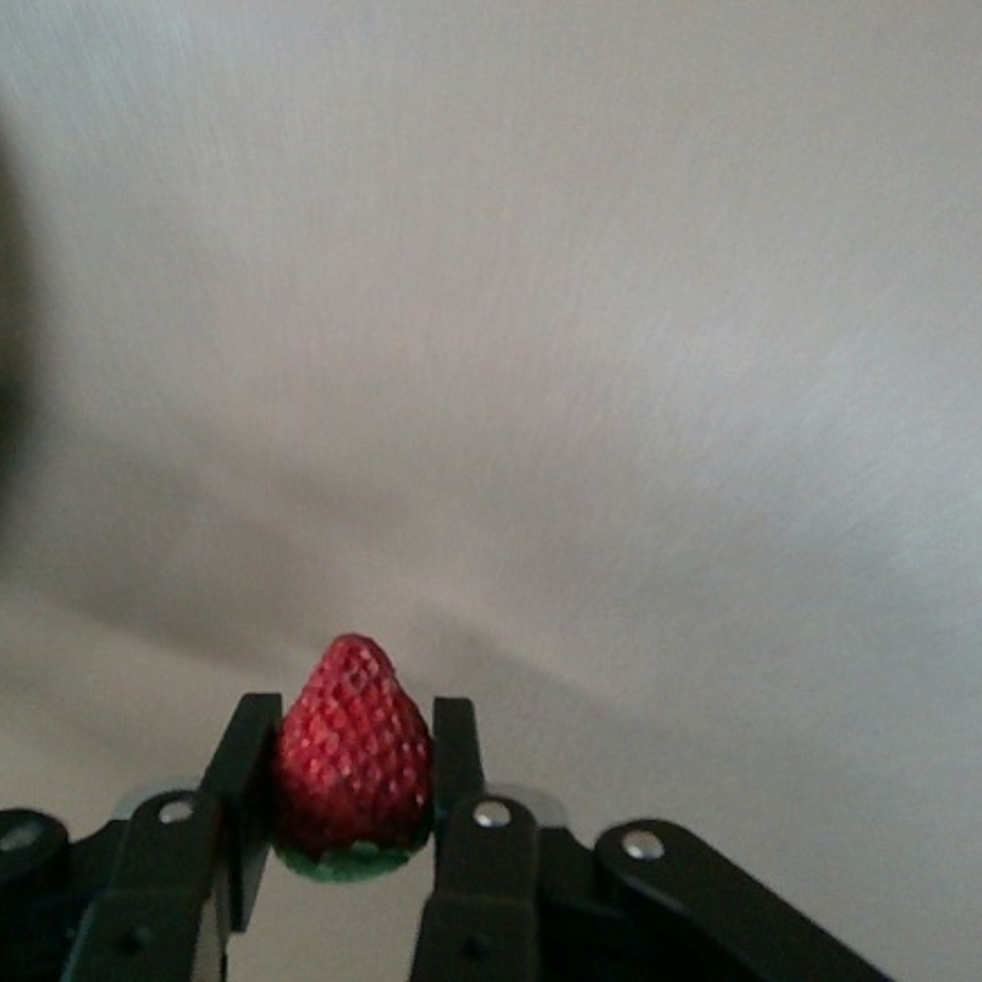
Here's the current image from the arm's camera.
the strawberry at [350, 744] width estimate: 26 millimetres
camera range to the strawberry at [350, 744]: 138 millimetres
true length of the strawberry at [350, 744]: 39 millimetres
